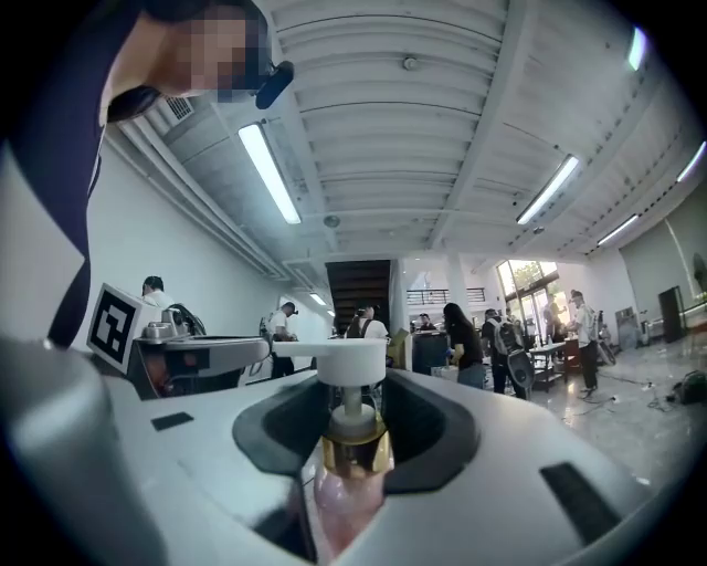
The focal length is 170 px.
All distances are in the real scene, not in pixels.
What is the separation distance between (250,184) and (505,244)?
4.568 metres

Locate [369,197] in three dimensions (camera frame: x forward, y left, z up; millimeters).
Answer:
(2021, -187, 1184)

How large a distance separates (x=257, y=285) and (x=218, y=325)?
122.4 cm

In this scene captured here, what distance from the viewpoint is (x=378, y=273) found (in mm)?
3548

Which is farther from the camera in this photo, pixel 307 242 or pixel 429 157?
pixel 307 242

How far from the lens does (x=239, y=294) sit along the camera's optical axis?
272.2 centimetres

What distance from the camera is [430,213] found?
2.253 metres

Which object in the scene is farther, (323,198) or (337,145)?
(323,198)

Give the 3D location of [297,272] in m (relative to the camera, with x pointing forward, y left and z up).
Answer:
(3.408, 1.208, 0.328)

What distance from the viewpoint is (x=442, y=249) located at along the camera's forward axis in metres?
2.817

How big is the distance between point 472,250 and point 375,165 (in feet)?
7.934

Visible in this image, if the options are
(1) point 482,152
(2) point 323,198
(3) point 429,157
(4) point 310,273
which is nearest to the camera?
(1) point 482,152

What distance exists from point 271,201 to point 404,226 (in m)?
2.023

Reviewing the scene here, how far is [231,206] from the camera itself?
6.412 ft

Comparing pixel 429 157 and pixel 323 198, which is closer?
pixel 429 157

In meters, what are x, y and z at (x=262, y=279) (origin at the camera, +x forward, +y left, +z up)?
(3.401, 2.037, 0.197)

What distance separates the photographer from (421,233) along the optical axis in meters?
2.700

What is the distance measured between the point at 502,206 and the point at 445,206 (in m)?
0.962

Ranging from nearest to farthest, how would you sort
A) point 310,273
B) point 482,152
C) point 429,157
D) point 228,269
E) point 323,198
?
point 482,152, point 429,157, point 323,198, point 228,269, point 310,273

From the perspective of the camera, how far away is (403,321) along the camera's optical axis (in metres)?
2.666

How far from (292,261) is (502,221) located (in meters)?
3.750

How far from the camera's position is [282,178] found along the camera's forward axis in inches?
52.45

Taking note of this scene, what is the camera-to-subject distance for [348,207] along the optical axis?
218.4 cm
